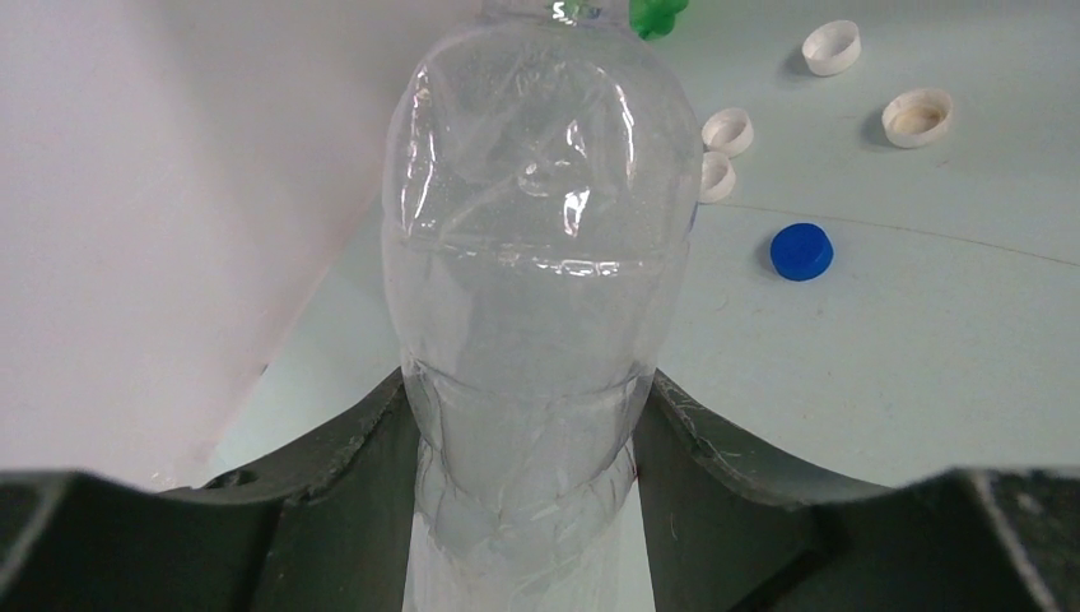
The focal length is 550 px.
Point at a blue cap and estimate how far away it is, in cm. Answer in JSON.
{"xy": [800, 249], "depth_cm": 29.1}
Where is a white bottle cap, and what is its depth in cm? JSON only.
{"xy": [831, 47], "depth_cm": 34.1}
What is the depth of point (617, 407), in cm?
10.1
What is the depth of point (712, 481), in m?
0.081
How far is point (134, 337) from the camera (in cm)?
54.5
